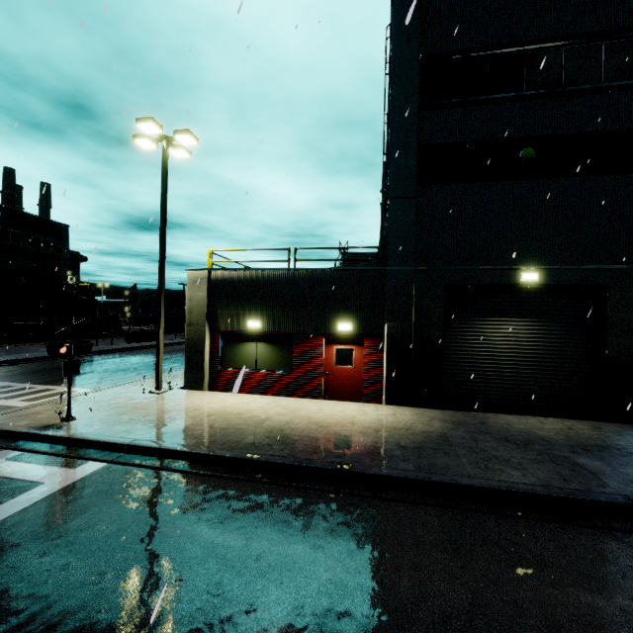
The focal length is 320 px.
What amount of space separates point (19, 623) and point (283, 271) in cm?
1049

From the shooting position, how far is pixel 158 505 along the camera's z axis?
5.45m

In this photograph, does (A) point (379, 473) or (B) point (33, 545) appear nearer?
(B) point (33, 545)

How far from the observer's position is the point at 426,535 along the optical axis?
4.86m

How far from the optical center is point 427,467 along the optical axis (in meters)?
6.56

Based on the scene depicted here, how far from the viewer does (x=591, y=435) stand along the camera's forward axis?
8703 mm

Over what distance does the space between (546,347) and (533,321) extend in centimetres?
96

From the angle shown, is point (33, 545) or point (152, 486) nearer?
point (33, 545)

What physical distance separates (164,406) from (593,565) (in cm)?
1070

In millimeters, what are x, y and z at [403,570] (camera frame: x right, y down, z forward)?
(1141, 3344, 4172)

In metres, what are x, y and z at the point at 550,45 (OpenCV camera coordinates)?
(7.86, -9.12, 10.63)

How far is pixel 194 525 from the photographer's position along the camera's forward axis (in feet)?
16.3

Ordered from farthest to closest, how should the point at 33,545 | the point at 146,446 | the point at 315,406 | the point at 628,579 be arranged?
1. the point at 315,406
2. the point at 146,446
3. the point at 33,545
4. the point at 628,579

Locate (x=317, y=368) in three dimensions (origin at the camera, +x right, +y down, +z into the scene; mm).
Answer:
(57, 1978, 12055)

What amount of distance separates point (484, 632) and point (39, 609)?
15.9 ft

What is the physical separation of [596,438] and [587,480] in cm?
319

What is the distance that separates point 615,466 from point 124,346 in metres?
33.4

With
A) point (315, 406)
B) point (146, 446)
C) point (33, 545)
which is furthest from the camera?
point (315, 406)

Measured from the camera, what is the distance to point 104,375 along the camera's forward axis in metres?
16.9

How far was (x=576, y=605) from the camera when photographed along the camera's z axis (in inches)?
146

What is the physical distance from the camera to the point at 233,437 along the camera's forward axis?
7.91m

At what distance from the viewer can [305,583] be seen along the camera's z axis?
3.93 metres

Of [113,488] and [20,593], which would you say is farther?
[113,488]
